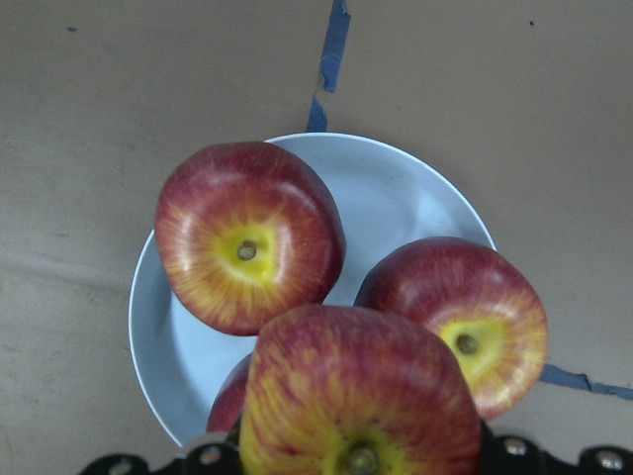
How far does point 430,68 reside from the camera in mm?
228

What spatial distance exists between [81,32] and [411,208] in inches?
7.21

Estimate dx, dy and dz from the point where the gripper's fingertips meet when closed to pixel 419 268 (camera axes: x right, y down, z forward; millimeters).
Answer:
(27, -46, 18)

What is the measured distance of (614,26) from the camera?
0.228 metres

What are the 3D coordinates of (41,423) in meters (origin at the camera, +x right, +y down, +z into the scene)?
(-0.147, 0.098, 0.243)

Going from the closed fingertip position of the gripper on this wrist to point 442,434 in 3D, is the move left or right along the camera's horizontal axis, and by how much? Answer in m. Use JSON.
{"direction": "right", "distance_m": 0.018}

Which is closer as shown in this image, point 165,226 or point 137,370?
point 165,226

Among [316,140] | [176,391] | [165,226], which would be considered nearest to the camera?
[165,226]

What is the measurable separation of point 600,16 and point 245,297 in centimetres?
22.2

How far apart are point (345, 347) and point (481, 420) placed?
0.044 meters

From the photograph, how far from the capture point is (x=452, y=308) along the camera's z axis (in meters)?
0.171

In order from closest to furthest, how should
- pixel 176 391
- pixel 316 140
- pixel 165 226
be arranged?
pixel 165 226 < pixel 316 140 < pixel 176 391

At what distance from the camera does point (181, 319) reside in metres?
0.232

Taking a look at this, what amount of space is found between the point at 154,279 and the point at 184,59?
10.8 centimetres

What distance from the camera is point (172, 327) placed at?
0.232 metres

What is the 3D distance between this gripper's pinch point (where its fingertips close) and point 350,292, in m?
0.082

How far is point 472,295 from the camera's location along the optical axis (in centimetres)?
17.1

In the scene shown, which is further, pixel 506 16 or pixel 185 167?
pixel 506 16

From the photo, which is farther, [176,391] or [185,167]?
[176,391]

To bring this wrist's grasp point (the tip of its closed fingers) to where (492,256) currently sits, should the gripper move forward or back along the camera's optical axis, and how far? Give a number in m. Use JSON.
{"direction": "forward", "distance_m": 0.021}

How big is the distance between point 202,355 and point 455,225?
0.143 meters

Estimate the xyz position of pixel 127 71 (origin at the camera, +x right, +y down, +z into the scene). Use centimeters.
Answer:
(-9.3, -8.2, 22.4)

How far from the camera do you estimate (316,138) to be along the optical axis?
209 millimetres

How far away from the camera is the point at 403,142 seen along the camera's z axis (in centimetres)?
23.2

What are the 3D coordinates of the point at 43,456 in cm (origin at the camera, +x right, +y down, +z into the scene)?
(-14.8, 11.7, 24.5)

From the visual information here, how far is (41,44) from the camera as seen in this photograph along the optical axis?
0.222 meters

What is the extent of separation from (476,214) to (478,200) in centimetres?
2.1
